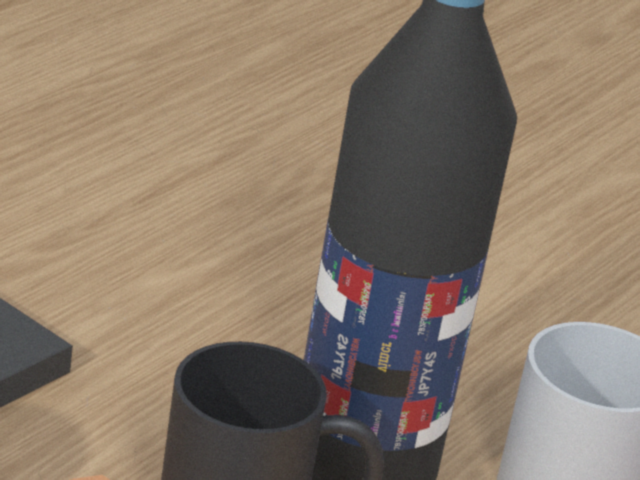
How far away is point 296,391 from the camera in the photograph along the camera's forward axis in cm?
103.6

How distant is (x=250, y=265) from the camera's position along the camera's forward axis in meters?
1.291

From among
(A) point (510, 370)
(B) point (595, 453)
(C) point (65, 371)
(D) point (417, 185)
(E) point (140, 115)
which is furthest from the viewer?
(E) point (140, 115)

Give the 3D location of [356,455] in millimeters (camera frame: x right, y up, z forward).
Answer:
(20, -119, 1079)

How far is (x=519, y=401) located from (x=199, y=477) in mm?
200

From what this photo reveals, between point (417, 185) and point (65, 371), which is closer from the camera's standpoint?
point (417, 185)

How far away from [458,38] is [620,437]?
241 millimetres

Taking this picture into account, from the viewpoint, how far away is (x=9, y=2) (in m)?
1.573

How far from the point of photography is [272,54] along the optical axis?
5.127 feet

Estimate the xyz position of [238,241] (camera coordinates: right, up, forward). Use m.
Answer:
(-0.055, -0.001, 1.315)

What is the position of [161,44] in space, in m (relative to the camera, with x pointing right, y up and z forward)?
(-0.125, 0.155, 1.549)

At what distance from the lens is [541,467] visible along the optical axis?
107.8 cm

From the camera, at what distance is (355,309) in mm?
1036

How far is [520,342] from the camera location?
4.134 ft

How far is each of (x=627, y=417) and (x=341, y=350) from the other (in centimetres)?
15.7

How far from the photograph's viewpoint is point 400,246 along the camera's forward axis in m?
1.008

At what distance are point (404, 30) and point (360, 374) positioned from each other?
0.190 metres

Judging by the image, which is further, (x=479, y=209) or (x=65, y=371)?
(x=65, y=371)

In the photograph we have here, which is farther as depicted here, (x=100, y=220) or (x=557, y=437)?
(x=100, y=220)

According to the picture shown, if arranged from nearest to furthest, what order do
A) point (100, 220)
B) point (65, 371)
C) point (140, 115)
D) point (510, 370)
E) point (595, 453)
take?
point (595, 453) → point (65, 371) → point (510, 370) → point (100, 220) → point (140, 115)

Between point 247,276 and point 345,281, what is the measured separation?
0.253 meters

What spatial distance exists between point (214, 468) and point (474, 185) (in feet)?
0.638

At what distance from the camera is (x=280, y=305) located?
125.6cm
